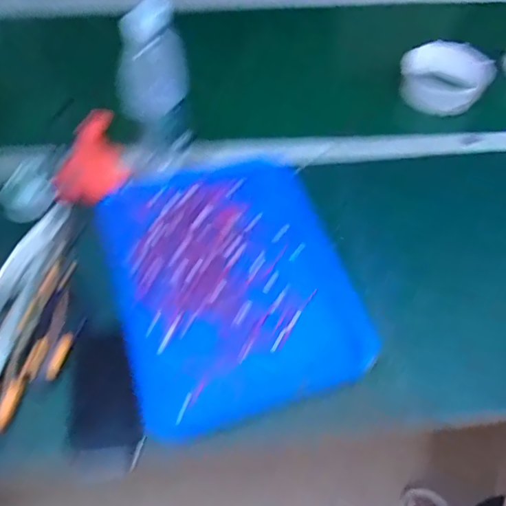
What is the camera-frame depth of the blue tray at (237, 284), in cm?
62.2
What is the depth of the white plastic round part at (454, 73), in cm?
88.5
